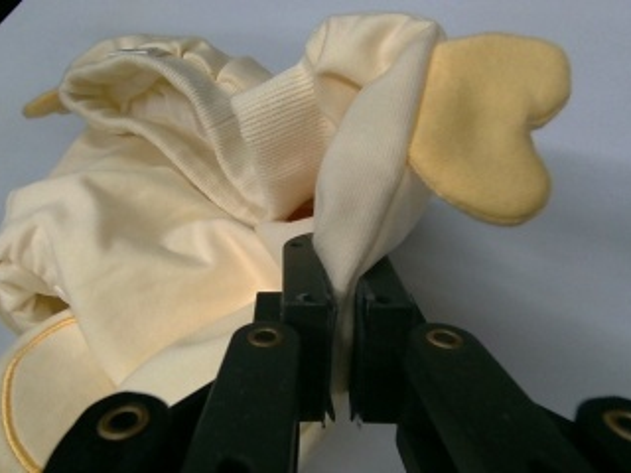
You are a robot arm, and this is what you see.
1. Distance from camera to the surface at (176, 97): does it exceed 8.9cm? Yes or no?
Yes
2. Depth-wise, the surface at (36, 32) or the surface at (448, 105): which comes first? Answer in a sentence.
The nearer one is the surface at (448, 105).
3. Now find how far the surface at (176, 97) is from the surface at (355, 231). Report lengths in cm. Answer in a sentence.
It comes to 12.5cm.
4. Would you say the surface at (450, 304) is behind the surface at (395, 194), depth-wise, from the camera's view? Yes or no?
Yes
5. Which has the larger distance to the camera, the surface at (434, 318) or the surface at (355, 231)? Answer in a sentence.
The surface at (434, 318) is further away.
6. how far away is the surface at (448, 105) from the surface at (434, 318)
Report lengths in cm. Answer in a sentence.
It comes to 11.0cm.
